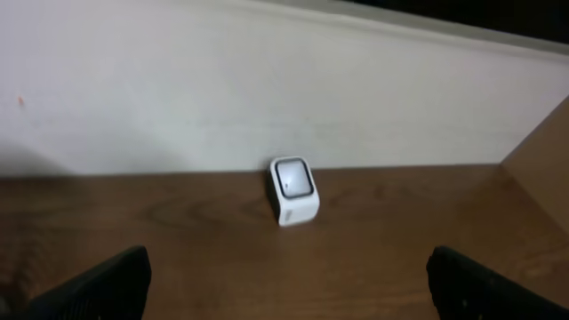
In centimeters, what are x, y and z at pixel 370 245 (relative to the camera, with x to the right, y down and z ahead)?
(17.9, 18.2, 61.6)

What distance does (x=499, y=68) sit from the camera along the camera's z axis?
641 mm

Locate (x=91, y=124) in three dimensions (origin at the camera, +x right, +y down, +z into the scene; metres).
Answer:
(-0.333, -0.062, 0.487)

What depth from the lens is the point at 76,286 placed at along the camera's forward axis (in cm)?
6.8

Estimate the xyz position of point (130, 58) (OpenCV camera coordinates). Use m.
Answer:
(-0.232, -0.152, 0.425)

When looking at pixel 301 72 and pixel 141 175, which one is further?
pixel 141 175

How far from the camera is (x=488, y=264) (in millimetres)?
660

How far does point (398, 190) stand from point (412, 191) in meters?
0.044

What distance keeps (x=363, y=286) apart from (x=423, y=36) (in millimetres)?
482

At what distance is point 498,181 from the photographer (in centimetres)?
90.2

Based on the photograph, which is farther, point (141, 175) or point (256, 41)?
point (141, 175)

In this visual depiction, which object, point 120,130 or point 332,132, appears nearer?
point 120,130

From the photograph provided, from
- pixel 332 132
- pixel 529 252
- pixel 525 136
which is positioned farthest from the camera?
pixel 525 136

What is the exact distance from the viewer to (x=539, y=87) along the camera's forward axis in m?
0.728

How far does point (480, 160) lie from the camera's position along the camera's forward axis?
0.927 m

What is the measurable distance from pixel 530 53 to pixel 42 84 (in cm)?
93.3

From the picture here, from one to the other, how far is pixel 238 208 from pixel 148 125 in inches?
9.23

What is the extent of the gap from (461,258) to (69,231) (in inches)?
23.24

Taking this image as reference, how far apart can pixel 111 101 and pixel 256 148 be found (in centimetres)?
28.1

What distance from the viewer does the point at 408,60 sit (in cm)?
55.8

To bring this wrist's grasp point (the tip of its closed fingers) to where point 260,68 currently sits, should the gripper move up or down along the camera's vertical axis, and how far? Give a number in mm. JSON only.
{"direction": "up", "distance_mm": 191}

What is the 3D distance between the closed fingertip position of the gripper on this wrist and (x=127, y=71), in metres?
0.453

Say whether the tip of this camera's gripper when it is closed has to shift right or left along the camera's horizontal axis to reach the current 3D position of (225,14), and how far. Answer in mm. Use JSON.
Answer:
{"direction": "left", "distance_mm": 88}

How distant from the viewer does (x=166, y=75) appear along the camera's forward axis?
1.503 ft

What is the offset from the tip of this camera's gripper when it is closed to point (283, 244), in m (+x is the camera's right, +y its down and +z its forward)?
(-0.006, 0.132, 0.472)

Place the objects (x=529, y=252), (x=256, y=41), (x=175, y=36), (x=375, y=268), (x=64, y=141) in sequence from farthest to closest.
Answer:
1. (x=529, y=252)
2. (x=375, y=268)
3. (x=64, y=141)
4. (x=256, y=41)
5. (x=175, y=36)

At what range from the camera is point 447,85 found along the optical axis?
637 millimetres
